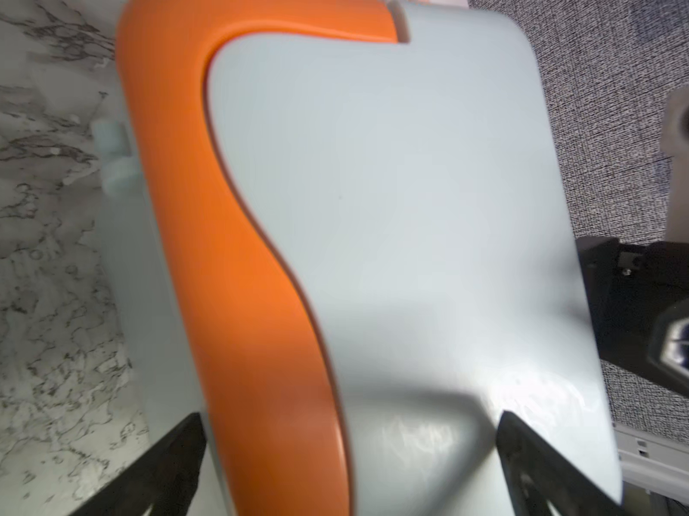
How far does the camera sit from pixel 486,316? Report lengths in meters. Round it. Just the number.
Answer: 0.10
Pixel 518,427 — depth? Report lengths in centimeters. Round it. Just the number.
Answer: 8
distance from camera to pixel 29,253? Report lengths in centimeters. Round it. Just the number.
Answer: 15
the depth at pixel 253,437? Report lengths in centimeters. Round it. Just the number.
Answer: 6
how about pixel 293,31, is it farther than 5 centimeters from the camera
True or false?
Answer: true
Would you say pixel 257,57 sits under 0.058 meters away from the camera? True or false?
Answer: false
